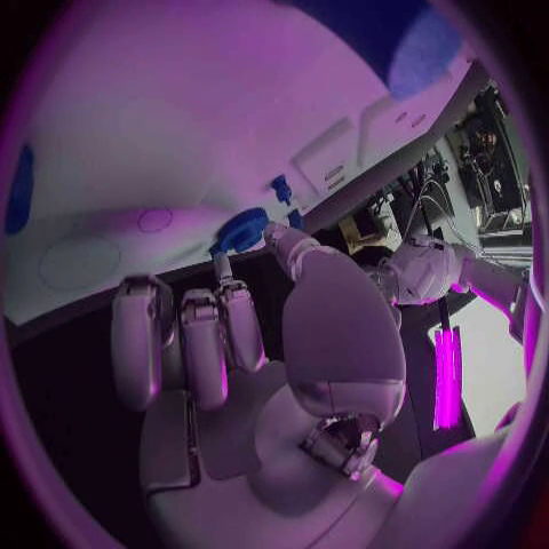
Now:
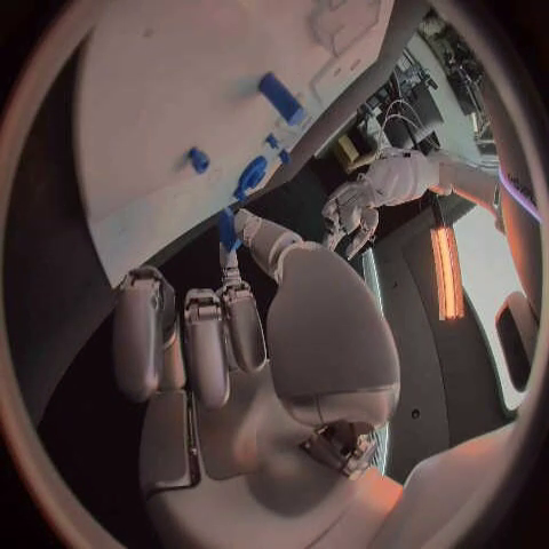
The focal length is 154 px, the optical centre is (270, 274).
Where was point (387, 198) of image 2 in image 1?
[418, 301]
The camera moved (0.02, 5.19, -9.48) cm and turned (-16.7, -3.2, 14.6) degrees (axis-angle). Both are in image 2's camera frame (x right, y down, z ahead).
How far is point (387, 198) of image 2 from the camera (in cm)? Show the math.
In image 1: (418, 301)
Lens distortion: too large to triangulate
Depth by eye ≈ 25.8 cm
